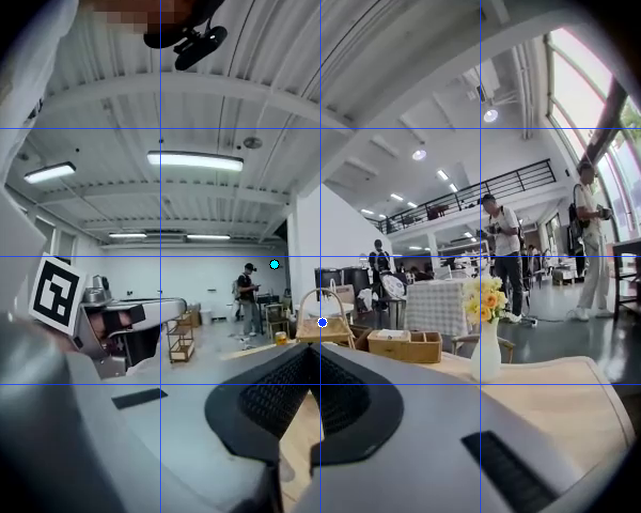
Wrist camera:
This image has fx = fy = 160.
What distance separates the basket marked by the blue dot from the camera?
About 0.60 meters from the camera.

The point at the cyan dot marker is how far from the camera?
Roughly 5.19 meters from the viewpoint.

